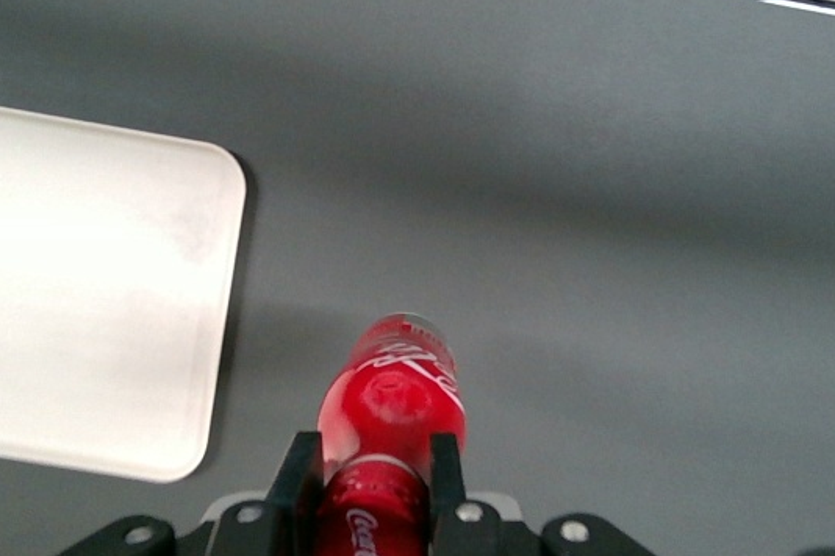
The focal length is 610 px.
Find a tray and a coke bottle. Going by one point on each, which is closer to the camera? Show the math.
Tray: pixel (46, 285), depth ≈ 46.4 cm
Coke bottle: pixel (383, 472), depth ≈ 14.0 cm
Comparison: 14.0 < 46.4
Closer to the camera: coke bottle
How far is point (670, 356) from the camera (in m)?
0.49
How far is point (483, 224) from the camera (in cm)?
47.3
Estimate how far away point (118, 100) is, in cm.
45.6
